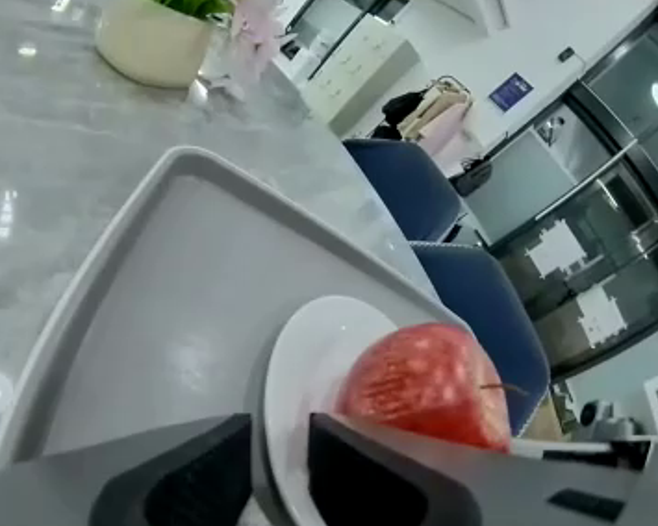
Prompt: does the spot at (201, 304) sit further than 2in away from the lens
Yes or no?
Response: yes

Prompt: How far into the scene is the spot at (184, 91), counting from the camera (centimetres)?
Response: about 26.3cm

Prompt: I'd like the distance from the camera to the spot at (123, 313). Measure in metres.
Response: about 0.096m

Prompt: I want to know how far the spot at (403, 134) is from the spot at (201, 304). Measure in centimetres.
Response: about 338.4cm

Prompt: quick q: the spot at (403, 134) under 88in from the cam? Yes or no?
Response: no

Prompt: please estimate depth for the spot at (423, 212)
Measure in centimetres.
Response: about 74.6cm

